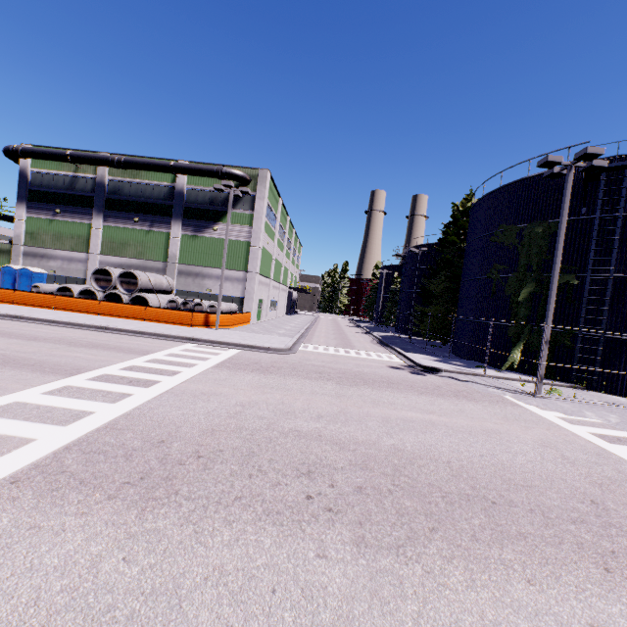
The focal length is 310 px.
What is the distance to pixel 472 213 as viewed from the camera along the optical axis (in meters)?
25.3

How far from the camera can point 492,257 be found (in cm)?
2147

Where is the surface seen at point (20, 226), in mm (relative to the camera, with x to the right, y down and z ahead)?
(-29453, -8703, 31469)

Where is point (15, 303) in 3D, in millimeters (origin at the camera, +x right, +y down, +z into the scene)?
(-21232, -732, 22312)

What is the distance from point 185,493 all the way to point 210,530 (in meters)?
0.87

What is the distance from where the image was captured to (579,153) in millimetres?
12344

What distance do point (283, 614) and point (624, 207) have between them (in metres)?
22.2

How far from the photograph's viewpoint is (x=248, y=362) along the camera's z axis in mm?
13797

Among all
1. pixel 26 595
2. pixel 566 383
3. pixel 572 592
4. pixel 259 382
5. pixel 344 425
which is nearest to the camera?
pixel 26 595

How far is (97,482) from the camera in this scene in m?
4.56

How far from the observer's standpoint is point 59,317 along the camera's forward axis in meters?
18.7

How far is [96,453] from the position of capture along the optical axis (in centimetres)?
532

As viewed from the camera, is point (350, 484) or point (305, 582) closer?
point (305, 582)

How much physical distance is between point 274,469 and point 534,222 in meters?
21.0

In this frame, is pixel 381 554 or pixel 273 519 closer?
pixel 381 554

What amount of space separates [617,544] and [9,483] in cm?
870

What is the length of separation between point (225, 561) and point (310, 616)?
3.52 ft

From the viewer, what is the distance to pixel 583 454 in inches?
311

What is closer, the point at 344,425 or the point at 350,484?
the point at 350,484

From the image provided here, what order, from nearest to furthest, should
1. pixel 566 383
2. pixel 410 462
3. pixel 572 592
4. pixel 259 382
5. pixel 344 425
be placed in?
pixel 572 592, pixel 410 462, pixel 344 425, pixel 259 382, pixel 566 383

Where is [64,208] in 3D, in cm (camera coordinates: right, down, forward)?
(-2500, -1056, 3144)

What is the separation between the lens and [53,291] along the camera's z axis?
1053 inches

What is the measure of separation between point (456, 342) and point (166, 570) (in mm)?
25676
